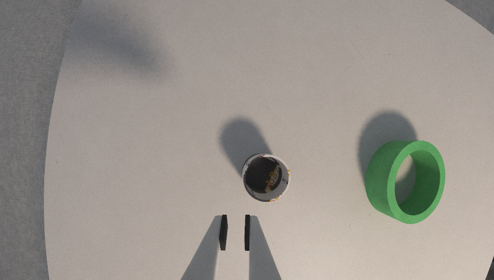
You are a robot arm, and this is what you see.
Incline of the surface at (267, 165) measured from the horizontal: 0 deg
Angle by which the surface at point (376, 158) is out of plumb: 0 deg
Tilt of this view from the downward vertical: 5 deg
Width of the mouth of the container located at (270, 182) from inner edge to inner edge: 1.6 in
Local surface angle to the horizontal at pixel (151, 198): 0 deg
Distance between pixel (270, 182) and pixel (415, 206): 7.5 in
